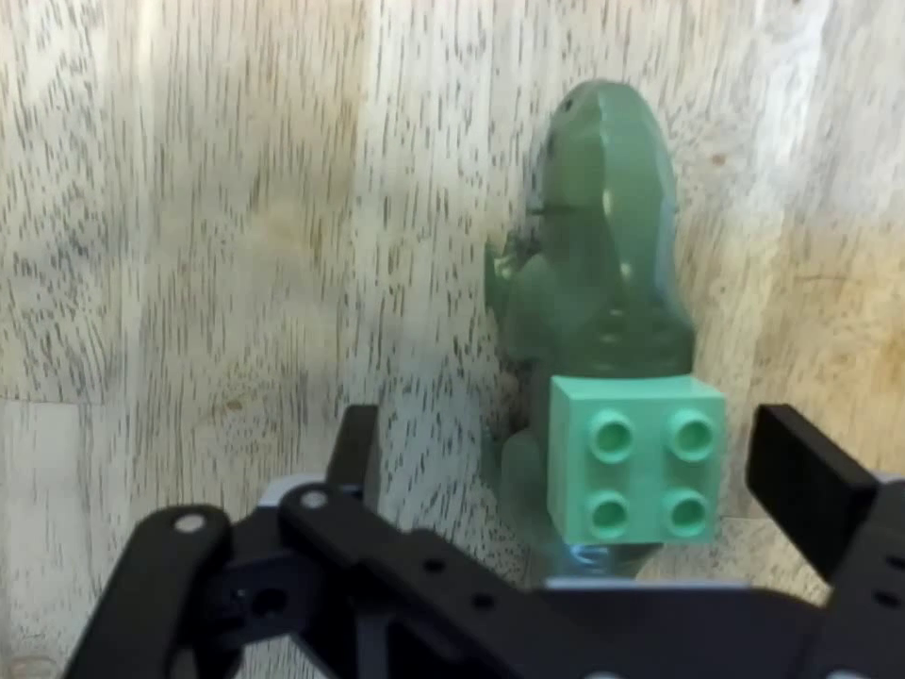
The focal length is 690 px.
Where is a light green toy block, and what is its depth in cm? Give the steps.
Pixel: (636, 435)
Edges: (636, 379), (636, 542)
Size in pixels = 542 - 379 = 163 px
Real size: about 3.3 cm
Distance from the camera = focal length * real size / size in pixels = 690 * 3.3 / 163 = 14.0 cm
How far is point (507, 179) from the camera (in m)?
0.19
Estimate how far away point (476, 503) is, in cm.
21.7
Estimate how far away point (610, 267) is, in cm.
15.1
